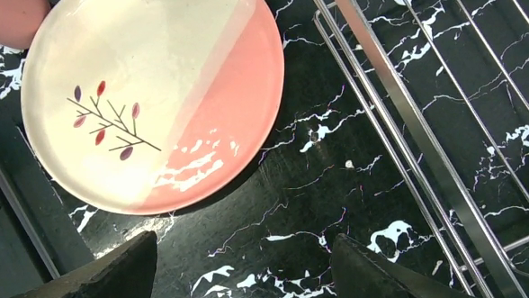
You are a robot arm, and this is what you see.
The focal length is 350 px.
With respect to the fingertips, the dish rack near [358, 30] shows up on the right side of the frame.
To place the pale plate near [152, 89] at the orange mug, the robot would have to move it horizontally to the left in the image.
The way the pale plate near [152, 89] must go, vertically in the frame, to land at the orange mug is up.
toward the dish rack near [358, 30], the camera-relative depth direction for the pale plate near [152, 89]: closer
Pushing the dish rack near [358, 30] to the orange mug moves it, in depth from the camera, farther
